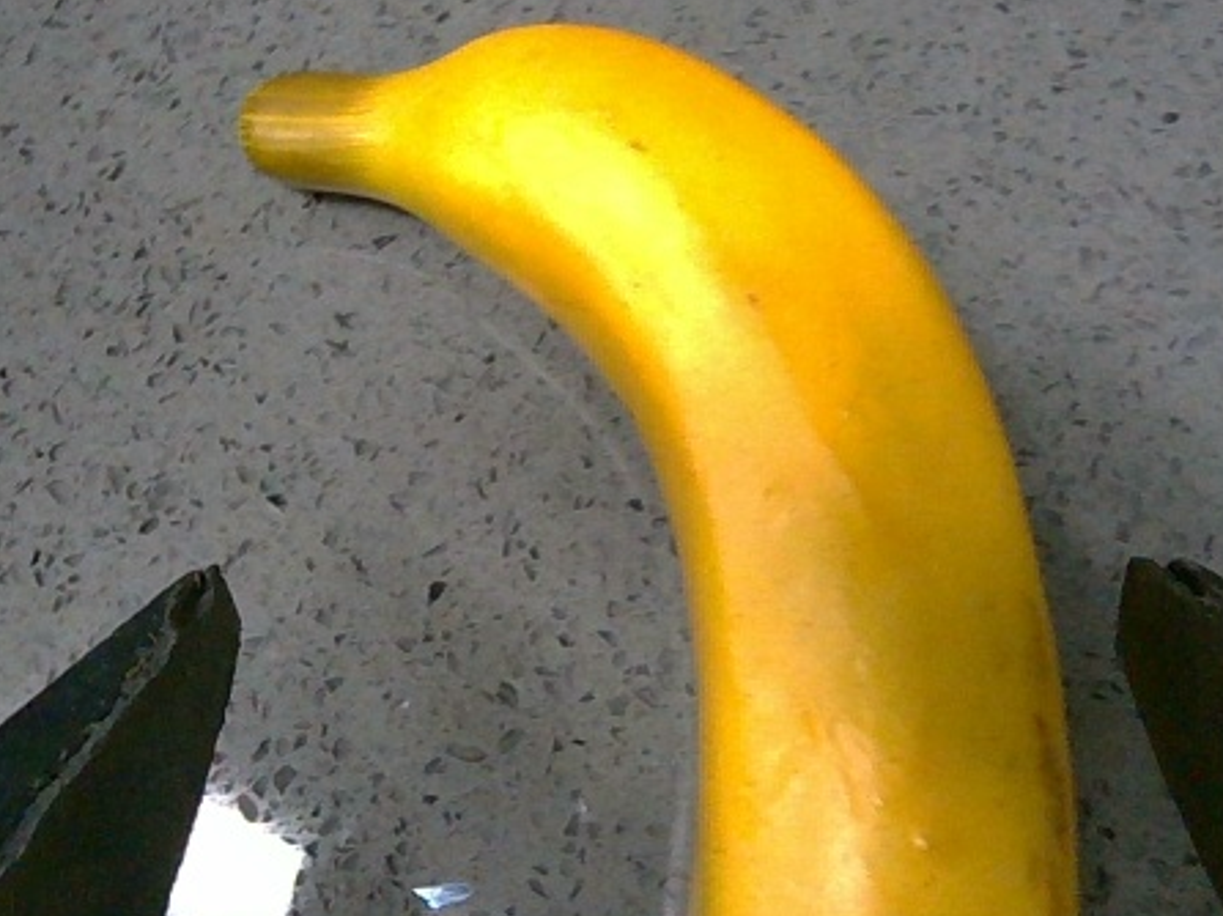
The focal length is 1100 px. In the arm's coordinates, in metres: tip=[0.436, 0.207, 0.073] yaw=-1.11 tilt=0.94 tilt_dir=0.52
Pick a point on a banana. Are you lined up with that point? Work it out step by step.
Banana: at (887, 840)
Spot straight below the gripper: (638, 665)
Gap right in the image ≈ 0.022 m
Gap up in the image ≈ -0.021 m
Image right, in the arm's axes = (cos(yaw), sin(yaw)) = (cos(-1.11), sin(-1.11)) = (0.445, -0.896)
Image up, in the arm's axes = (-sin(yaw), cos(yaw)) = (0.896, 0.445)
Move = gap right × image right + gap up × image up = 0.022 × (0.445, -0.896) + (-0.021) × (0.896, 0.445) = (-0.009, -0.029) m
Target = tip + move = (0.436, 0.207) + (-0.009, -0.029) = (0.427, 0.178) m
Length of the move = √((-0.009)² + (-0.029)²) = 0.030 m
Lined up (within 0.02 m)? 0.030 ≥ 0.02, so no
